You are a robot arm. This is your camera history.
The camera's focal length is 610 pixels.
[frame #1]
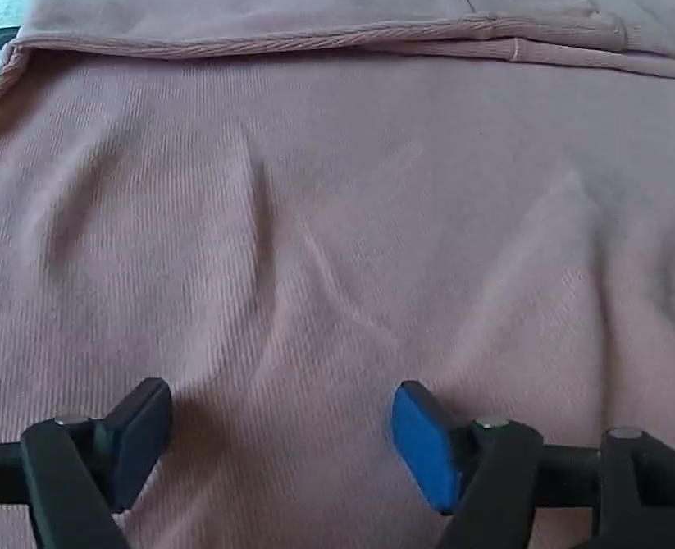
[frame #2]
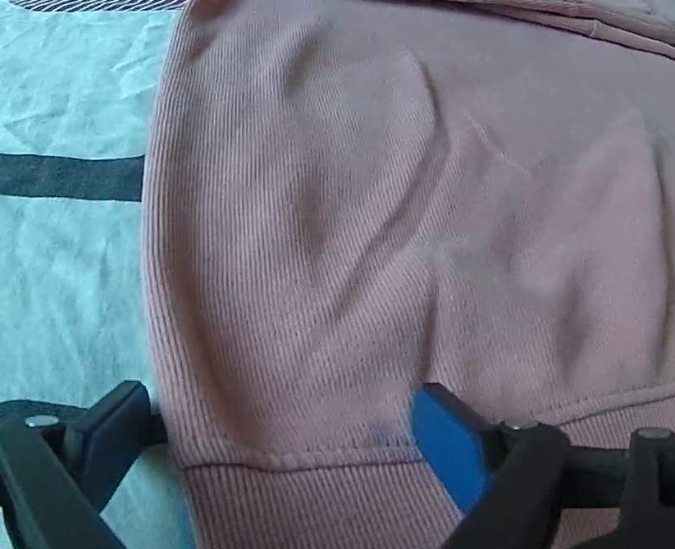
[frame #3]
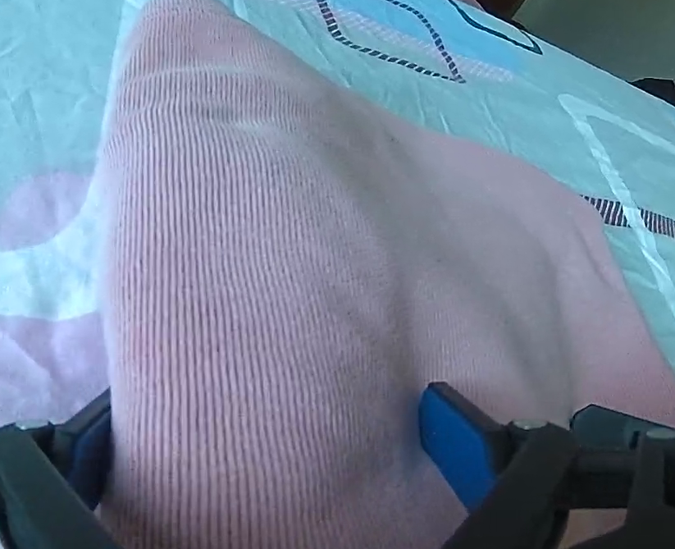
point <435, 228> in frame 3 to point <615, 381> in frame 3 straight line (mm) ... 91
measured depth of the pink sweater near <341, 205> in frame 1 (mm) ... 205
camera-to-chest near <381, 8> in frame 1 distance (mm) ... 295
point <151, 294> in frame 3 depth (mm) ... 127
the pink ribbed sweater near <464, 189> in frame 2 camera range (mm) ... 226
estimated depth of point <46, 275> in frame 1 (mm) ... 168
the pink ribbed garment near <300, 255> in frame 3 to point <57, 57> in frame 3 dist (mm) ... 150
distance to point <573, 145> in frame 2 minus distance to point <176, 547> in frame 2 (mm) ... 136
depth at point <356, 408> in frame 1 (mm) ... 153
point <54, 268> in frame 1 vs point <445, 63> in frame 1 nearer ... point <54, 268> in frame 1
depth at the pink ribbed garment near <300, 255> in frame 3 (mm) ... 145
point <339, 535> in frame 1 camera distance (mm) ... 128
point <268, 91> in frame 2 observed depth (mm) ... 243
